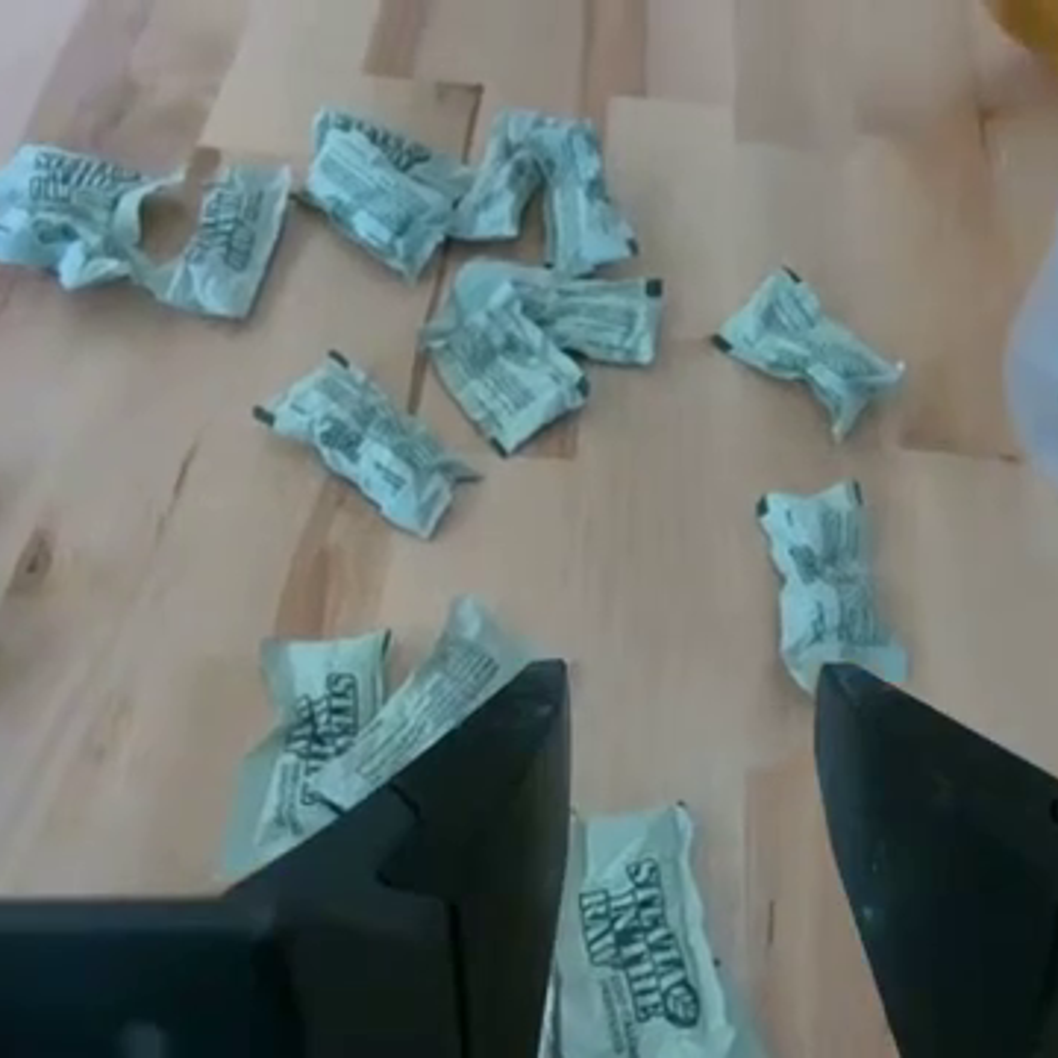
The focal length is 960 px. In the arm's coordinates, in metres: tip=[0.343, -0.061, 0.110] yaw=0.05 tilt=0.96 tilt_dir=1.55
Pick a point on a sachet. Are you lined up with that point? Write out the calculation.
Sachet: pixel (633, 938)
Spot straight below the gripper: (615, 915)
Error right in the image ≈ 0.004 m
Error up in the image ≈ -0.005 m
Image right, in the arm's axes = (cos(yaw), sin(yaw)) = (cos(0.05), sin(0.05)) = (0.999, 0.050)
Image up, in the arm's axes = (-sin(yaw), cos(yaw)) = (-0.050, 0.999)
Move = error right · image right + error up · image up = 0.004 · (0.999, 0.050) + (-0.005) · (-0.050, 0.999) = (0.004, -0.005) m
New position = tip + move = (0.343, -0.061) + (0.004, -0.005) = (0.347, -0.066) m
Length of the move = √(0.004² + (-0.005)²) = 0.006 m
Lined up (within 0.02 m)? 0.006 < 0.02, so yes
